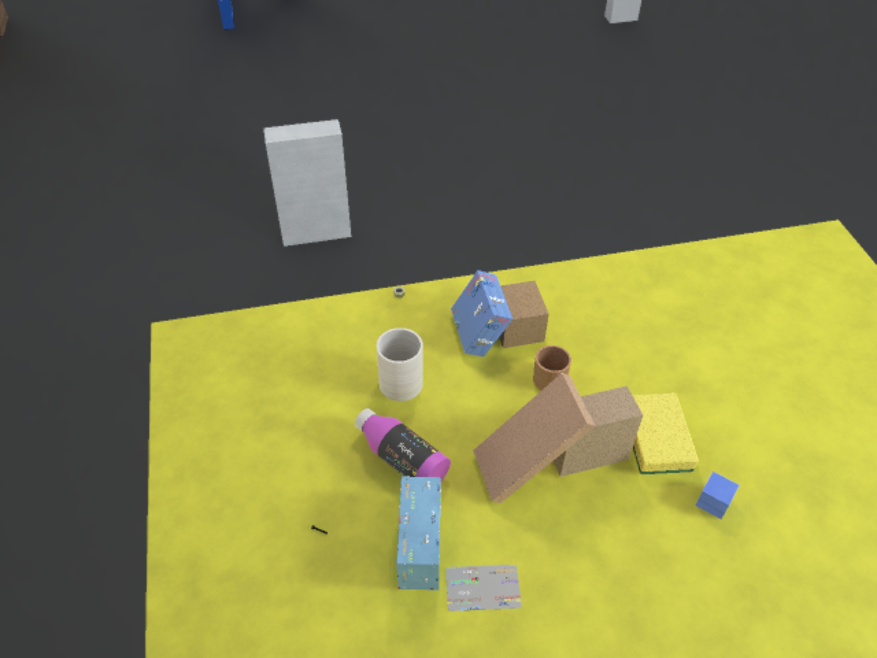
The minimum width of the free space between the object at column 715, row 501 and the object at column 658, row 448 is 25 mm.
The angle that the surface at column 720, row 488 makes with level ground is 0°.
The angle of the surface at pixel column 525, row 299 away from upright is 90°.
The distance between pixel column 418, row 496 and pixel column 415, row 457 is 68 mm.
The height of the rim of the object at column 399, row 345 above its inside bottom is 77 mm.
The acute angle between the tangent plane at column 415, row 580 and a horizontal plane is 90°.
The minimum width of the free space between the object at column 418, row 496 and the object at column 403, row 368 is 163 mm.
